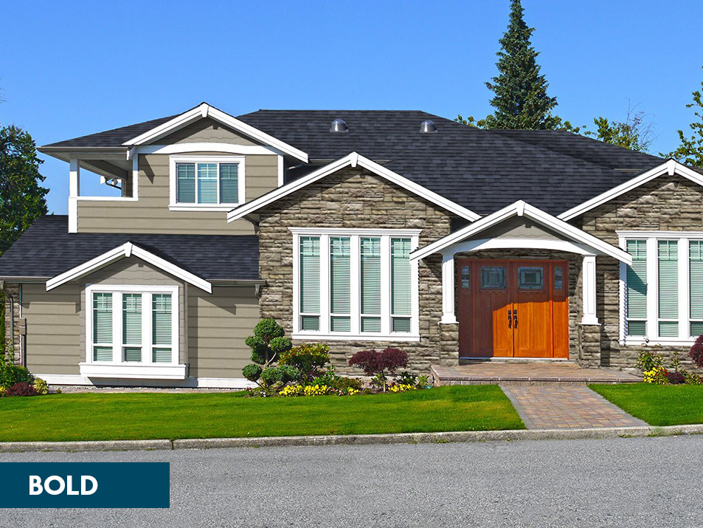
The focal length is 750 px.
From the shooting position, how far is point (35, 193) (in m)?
53.2

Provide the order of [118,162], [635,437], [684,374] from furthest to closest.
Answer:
[118,162]
[684,374]
[635,437]

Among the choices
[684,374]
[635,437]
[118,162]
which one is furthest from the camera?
[118,162]

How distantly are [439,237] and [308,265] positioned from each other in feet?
10.9

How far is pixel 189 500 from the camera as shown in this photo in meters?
8.45

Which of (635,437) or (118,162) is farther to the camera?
(118,162)

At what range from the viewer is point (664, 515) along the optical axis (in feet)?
24.2

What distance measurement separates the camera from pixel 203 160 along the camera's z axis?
20.5 m

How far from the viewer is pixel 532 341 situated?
18886mm

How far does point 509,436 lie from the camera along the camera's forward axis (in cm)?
1151

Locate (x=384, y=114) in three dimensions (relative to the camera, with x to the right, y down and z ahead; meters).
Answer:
(1.11, -4.96, 24.98)

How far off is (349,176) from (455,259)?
11.1ft

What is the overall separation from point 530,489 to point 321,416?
5.40 metres

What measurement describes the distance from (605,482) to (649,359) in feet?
32.8

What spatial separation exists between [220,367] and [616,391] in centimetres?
944

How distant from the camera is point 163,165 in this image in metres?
20.5

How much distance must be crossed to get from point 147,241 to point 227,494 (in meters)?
12.7

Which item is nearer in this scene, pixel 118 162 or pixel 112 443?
pixel 112 443

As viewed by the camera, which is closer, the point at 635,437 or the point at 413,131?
the point at 635,437

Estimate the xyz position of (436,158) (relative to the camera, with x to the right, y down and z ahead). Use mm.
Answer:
(2453, -3047, 21588)

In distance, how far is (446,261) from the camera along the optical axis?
18.0 meters

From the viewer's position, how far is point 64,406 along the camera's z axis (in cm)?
1556

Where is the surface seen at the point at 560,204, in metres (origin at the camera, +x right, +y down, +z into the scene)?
(5.42, -1.53, 19.29)
